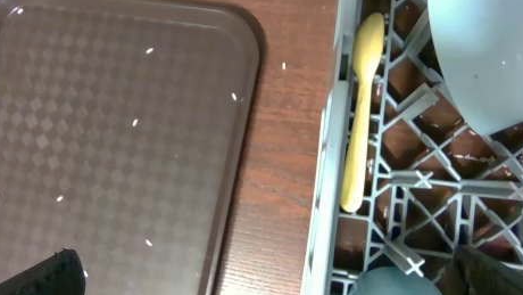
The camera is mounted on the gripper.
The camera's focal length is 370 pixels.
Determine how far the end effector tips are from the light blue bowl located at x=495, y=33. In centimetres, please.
18.7 centimetres.
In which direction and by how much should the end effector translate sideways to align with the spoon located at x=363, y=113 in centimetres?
8.2 centimetres to the right.
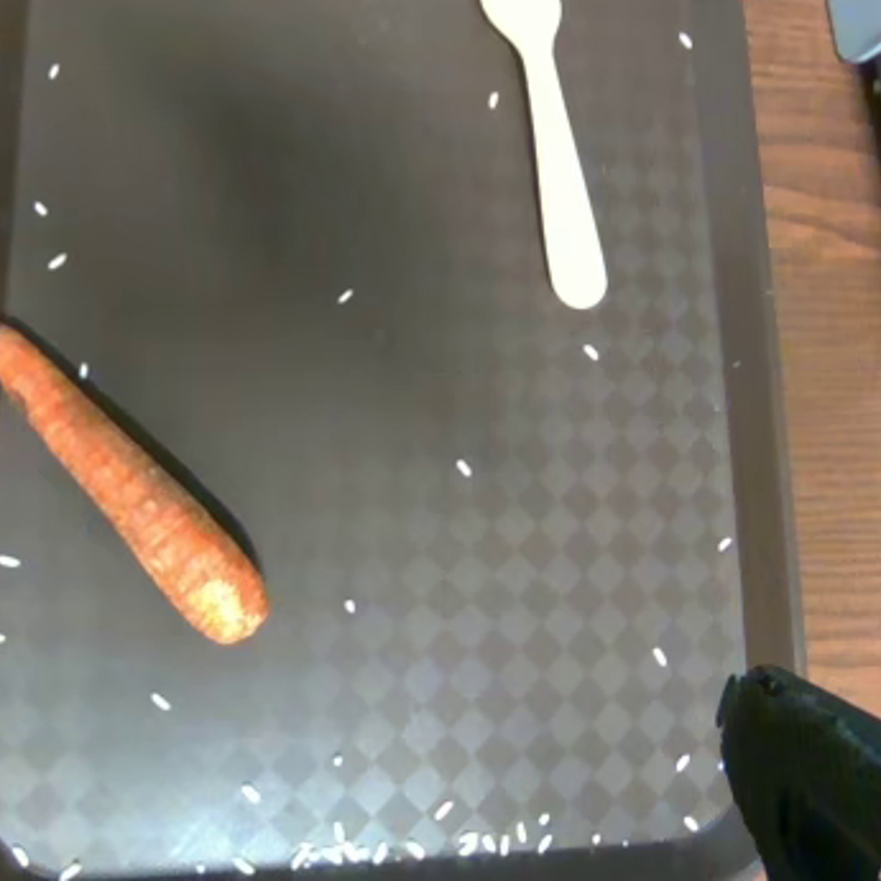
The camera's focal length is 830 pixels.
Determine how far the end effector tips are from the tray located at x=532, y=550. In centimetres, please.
21.9 centimetres.
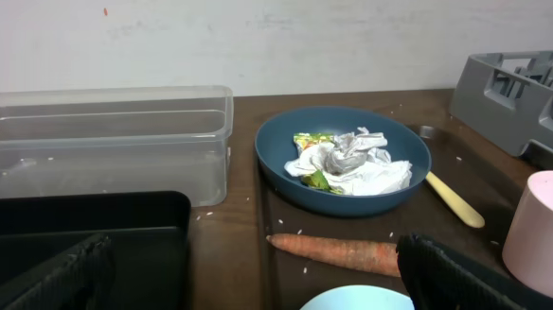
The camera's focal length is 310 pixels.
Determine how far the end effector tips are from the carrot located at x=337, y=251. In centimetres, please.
19.7 centimetres.
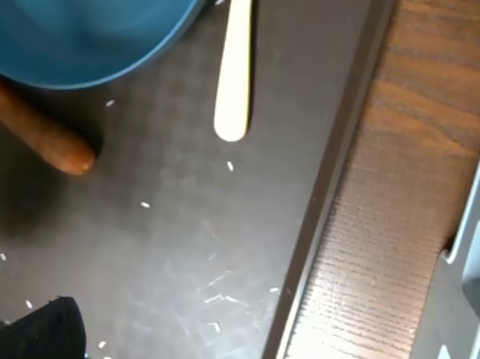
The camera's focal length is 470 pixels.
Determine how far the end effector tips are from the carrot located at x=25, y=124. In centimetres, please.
29.4 centimetres.
